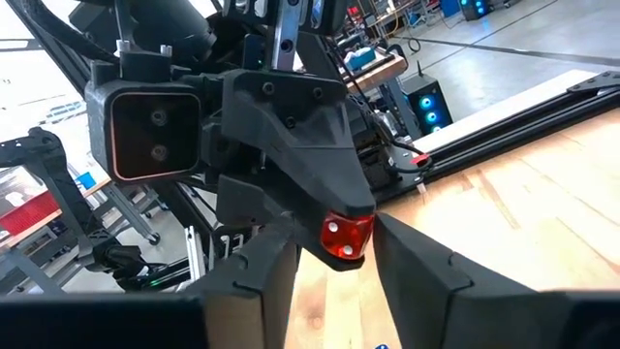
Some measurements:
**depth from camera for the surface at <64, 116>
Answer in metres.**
About 3.612 metres

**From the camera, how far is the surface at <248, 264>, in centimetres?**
About 6.9 centimetres

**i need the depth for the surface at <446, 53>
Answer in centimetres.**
About 428.8 centimetres

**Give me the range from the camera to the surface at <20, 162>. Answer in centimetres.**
About 55.3 centimetres

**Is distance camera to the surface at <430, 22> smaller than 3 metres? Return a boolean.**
False

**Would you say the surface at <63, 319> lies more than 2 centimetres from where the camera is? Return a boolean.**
True

